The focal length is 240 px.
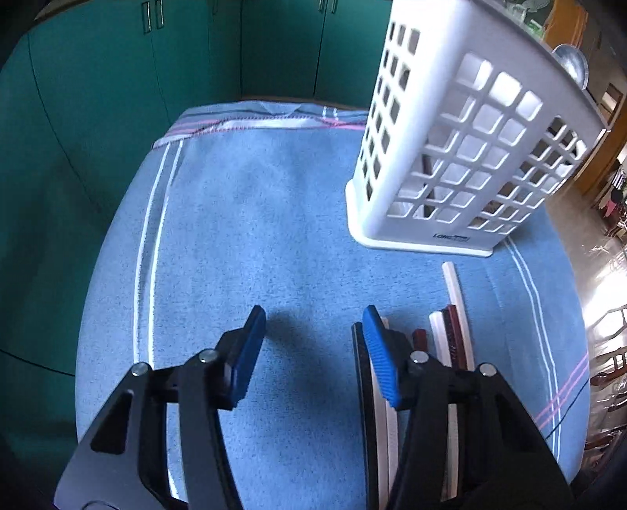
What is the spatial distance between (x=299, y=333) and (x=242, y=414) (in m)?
0.06

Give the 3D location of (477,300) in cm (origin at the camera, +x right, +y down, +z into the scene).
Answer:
(12.3, 3.9, 14.8)

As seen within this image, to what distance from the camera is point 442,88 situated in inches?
2.51

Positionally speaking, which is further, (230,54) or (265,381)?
(230,54)

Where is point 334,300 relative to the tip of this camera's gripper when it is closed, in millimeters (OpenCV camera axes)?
(12, -5, 8)

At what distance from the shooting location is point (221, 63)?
76.3 cm

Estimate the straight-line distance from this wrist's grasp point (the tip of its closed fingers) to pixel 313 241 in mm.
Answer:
48

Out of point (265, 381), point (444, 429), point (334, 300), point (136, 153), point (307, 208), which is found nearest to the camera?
point (444, 429)

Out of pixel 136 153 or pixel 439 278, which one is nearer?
pixel 439 278

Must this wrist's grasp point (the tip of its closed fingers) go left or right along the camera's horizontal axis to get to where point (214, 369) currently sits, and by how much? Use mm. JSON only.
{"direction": "left", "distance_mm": 33}

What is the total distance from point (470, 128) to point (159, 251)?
18.9 centimetres

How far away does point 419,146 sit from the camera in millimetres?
90

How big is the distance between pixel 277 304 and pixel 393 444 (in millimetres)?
106

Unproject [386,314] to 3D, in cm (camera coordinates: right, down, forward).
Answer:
(4.4, 3.9, 13.8)

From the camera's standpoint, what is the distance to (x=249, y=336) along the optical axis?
0.09 metres

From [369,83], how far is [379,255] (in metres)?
1.31

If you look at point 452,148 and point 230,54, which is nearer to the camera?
point 452,148

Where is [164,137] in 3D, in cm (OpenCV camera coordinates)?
(-16.0, -12.0, 20.2)

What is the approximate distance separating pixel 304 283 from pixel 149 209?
132 mm

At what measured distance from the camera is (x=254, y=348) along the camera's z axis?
0.10m

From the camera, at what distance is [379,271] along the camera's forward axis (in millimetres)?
151

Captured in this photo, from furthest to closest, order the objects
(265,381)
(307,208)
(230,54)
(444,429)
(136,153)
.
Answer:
1. (230,54)
2. (136,153)
3. (307,208)
4. (265,381)
5. (444,429)

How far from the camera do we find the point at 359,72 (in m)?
1.01

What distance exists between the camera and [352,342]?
0.13m

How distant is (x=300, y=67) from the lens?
1.01 m

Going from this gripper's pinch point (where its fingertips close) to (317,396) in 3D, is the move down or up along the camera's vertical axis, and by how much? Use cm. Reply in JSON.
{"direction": "down", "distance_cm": 4.3}

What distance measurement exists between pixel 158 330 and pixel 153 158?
0.16 m
